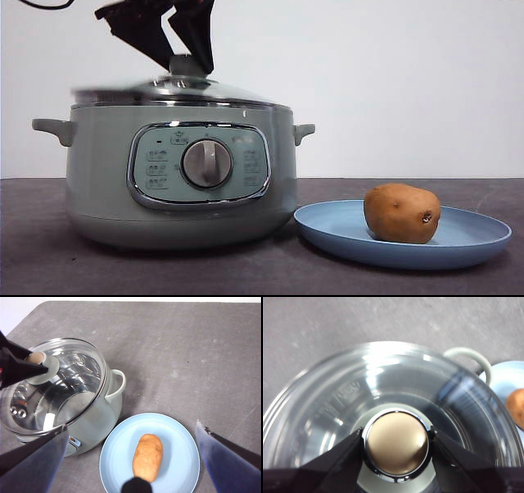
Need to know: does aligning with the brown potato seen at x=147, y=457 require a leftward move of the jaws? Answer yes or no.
no

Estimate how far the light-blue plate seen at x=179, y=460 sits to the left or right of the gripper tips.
Should be 3.7 in to the right.

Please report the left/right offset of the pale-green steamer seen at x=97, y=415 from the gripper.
2.7 in to the left, approximately.

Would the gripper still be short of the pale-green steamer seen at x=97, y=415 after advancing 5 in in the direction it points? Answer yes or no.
yes

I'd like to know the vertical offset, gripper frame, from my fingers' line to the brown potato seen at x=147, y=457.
Should be 6.1 in down.

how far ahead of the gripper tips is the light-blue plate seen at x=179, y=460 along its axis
I'd say 7.2 in.

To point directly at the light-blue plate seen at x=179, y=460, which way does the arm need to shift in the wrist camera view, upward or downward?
Looks like down.

